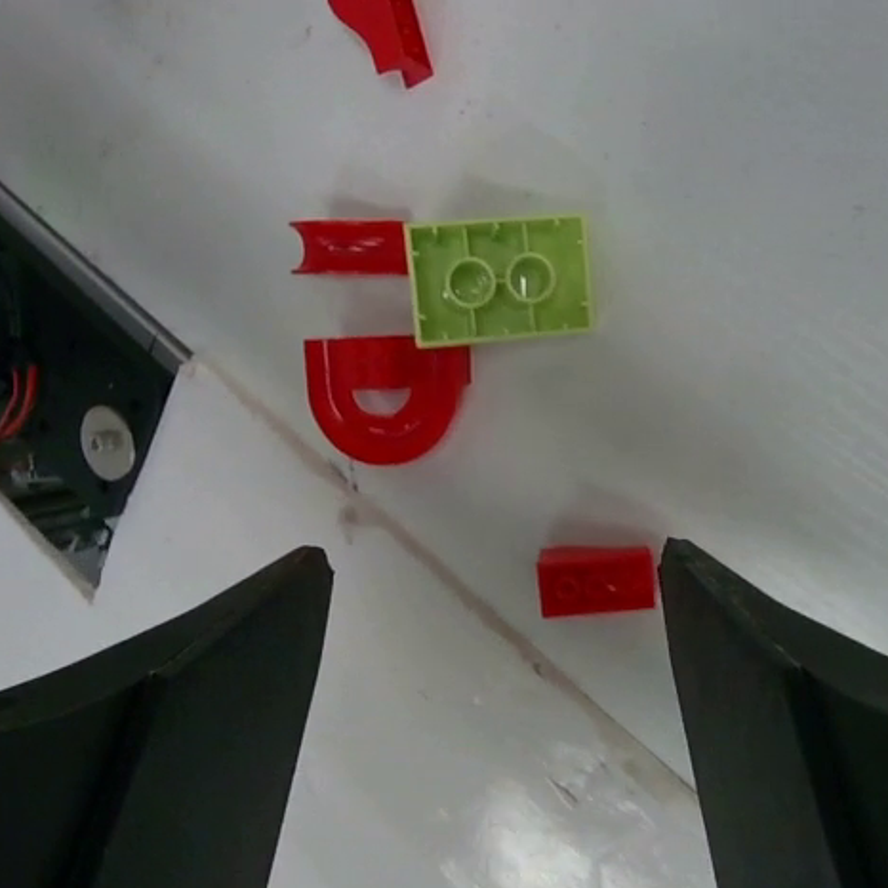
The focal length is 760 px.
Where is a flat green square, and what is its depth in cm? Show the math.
Location: (498, 279)
Endpoints: (412, 287), (587, 270)
Size in the image = √((587 - 412)² + (287 - 270)²) = 176 px
Real size ≈ 4.6 cm
Distance = focal length × real size / size in the image = 760 × 4.6 / 176 = 19.9 cm
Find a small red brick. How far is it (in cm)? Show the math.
Location: (595, 580)
Endpoints: (597, 547), (597, 614)
Size in the image = 614 - 547 = 67 px
Real size ≈ 1.8 cm
Distance = focal length × real size / size in the image = 760 × 1.8 / 67 = 20.4 cm
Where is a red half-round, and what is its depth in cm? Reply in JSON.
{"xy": [383, 397], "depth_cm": 23.2}
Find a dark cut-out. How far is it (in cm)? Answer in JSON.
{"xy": [2, 382], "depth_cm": 29.8}
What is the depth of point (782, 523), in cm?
19.5
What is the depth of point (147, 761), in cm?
7.9
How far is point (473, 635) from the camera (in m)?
0.241
